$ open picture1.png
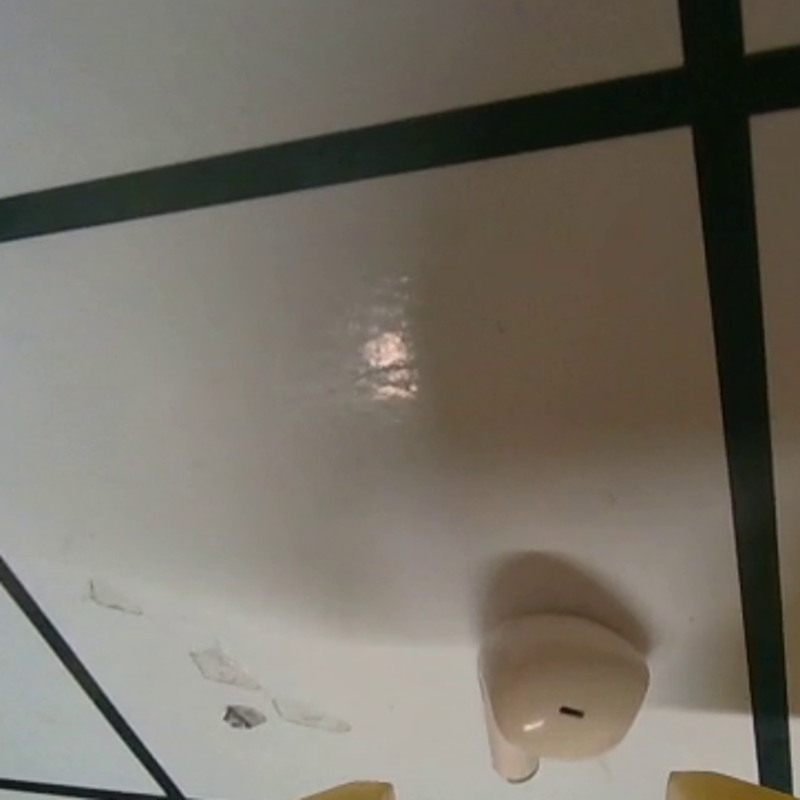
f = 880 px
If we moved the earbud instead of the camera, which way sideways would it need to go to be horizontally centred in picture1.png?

left

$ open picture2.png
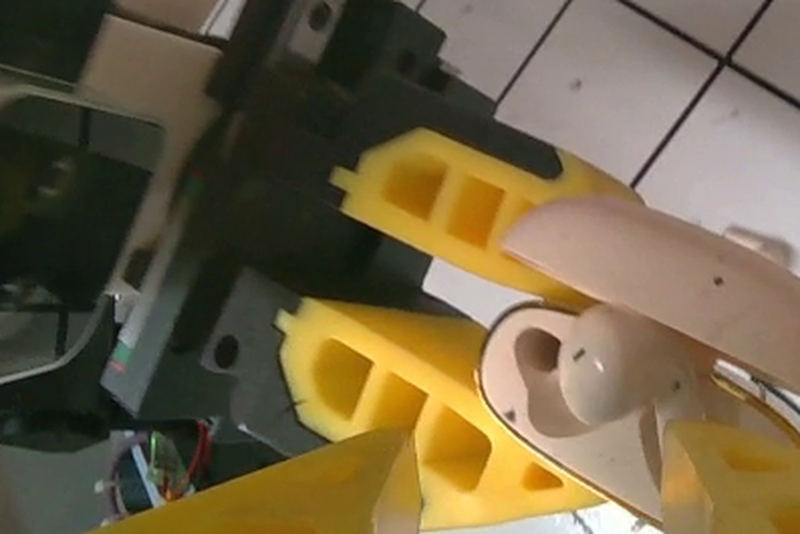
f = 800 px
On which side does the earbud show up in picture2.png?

right

